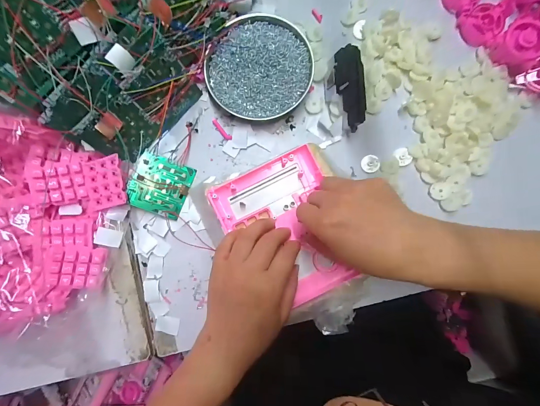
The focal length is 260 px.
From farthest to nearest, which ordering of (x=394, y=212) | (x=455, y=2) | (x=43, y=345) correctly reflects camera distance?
(x=455, y=2)
(x=43, y=345)
(x=394, y=212)

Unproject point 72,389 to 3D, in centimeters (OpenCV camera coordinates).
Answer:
(-50.6, 47.7, 62.9)

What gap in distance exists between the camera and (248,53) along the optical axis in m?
0.328

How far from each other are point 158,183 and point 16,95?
164 mm

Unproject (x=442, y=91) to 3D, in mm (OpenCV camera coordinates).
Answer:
(220, -143, 339)

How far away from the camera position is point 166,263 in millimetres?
331

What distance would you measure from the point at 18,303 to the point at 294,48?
427mm

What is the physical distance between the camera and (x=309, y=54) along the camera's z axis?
0.330 m

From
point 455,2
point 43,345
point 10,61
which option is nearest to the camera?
point 10,61

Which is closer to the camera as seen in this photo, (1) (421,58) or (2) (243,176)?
(2) (243,176)

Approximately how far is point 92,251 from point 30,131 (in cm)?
14.6

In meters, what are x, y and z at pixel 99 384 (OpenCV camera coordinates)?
(-0.431, 0.455, 0.621)

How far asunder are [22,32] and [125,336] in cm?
34.0

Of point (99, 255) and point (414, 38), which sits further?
point (414, 38)

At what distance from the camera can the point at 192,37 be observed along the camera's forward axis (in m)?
0.310

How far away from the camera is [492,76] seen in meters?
0.345

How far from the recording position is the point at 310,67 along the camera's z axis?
329mm

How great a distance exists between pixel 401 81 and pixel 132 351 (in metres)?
0.485

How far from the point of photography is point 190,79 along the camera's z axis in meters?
0.322

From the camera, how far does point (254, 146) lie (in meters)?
0.342

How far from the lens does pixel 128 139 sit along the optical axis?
312 millimetres

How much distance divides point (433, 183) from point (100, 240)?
424 millimetres

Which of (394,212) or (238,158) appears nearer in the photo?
(394,212)
